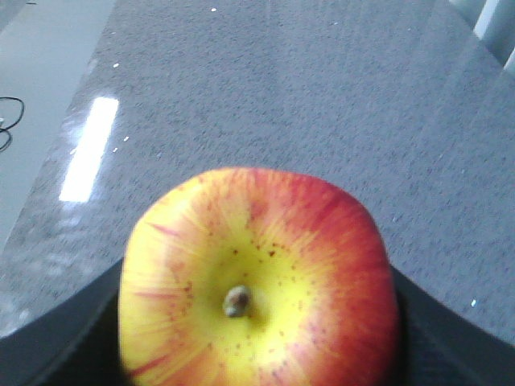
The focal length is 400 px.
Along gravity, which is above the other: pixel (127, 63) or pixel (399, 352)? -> Pixel (399, 352) is higher.
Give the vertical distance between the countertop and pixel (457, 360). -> Its height is 267 mm.
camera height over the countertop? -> The camera is at 334 mm.
